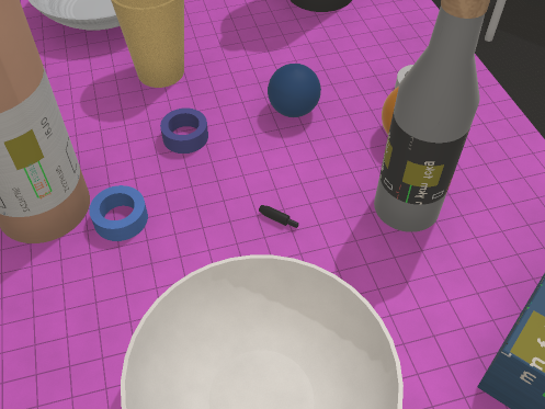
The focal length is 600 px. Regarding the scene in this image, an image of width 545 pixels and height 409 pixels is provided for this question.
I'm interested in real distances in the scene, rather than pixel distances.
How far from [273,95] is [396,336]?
26.9cm

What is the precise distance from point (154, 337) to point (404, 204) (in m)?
0.238

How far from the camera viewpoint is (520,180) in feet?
1.945

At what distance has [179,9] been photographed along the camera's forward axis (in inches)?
24.08

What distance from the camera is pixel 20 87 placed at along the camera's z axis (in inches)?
16.75

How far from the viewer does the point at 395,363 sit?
41.8 cm

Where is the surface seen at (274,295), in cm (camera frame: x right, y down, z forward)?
(0.2, 7.3, 48.3)

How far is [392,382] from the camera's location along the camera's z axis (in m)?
0.417

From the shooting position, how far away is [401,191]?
1.693ft

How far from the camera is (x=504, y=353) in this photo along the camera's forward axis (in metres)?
0.414

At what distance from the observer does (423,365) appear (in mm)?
474

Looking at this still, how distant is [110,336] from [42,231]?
120mm

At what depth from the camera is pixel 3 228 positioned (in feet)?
1.763

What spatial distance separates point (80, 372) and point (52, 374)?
0.073 ft

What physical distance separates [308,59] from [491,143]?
0.226 meters

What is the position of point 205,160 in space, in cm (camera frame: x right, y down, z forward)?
(-6.8, -4.4, 60.8)

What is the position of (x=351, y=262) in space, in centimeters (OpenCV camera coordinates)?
(6.9, 5.1, 53.3)
